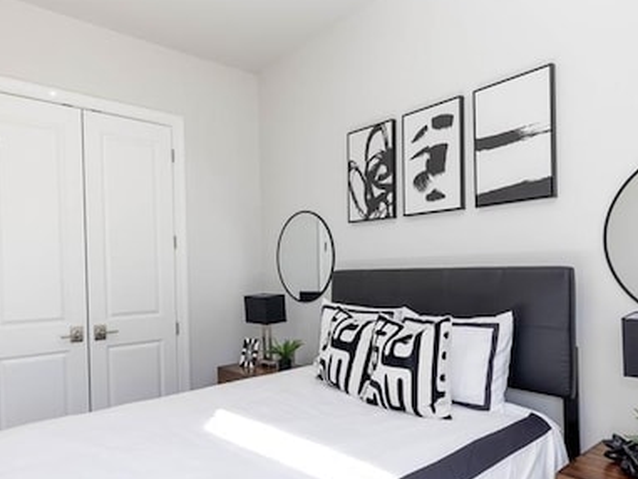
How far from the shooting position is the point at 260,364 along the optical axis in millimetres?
3288

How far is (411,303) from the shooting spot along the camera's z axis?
8.17 feet

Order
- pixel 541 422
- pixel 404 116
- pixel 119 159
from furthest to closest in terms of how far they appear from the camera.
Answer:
pixel 119 159, pixel 404 116, pixel 541 422

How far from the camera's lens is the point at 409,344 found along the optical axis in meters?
1.97

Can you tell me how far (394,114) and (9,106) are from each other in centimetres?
232

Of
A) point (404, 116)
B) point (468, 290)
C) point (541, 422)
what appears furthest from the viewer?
point (404, 116)

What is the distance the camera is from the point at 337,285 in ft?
9.91

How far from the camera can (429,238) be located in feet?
8.68

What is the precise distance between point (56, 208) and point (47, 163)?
29 cm

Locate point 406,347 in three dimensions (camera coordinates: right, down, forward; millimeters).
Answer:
(373, 466, 1966)

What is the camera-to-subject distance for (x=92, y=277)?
3.18 m

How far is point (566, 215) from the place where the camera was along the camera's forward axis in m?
2.07

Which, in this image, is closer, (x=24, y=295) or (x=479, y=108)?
(x=479, y=108)

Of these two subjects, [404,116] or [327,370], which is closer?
[327,370]

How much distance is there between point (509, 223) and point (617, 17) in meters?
0.93

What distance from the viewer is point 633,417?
1.81 meters

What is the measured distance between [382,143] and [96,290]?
2113 mm

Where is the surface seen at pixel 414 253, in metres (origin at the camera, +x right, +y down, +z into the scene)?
(0.56, 0.09, 2.71)

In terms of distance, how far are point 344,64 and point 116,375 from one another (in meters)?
2.62

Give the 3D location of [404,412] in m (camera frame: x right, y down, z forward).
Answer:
(0.35, 0.72, 1.88)

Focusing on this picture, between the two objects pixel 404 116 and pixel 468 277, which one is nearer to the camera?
pixel 468 277

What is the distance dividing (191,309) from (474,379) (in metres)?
2.34

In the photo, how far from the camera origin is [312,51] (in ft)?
11.5
